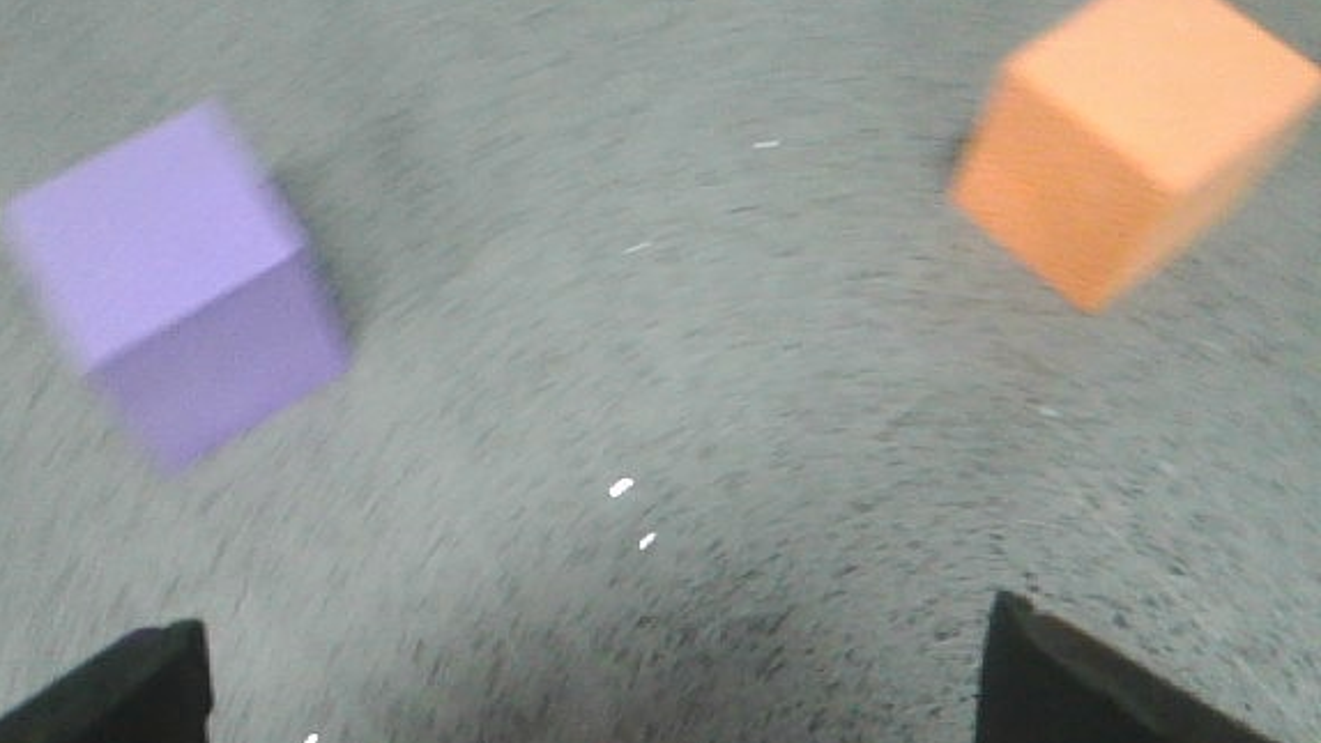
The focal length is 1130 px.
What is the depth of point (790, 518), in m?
0.322
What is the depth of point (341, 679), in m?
0.306
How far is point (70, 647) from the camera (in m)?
0.315
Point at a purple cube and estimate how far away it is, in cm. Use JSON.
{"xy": [182, 293], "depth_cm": 29.3}
